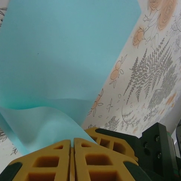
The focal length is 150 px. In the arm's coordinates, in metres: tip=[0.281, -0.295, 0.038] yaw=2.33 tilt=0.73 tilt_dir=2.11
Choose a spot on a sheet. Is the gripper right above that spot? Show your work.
Sheet: pixel (63, 52)
Going straight down, the gripper lands at: (52, 127)
Gap right in the image ≈ 0.019 m
Gap up in the image ≈ 0.048 m
Image right, in the arm's axes = (cos(yaw), sin(yaw)) = (cos(2.33), sin(2.33)) = (-0.688, 0.725)
Image up, in the arm's axes = (-sin(yaw), cos(yaw)) = (-0.725, -0.688)
Move = gap right × image right + gap up × image up = 0.019 × (-0.688, 0.725) + 0.048 × (-0.725, -0.688) = (-0.048, -0.019) m
Target = tip + move = (0.281, -0.295) + (-0.048, -0.019) = (0.233, -0.314) m
Length of the move = √((-0.048)² + (-0.019)²) = 0.052 m
Lined up (within 0.02 m)? 0.052 ≥ 0.02, so no
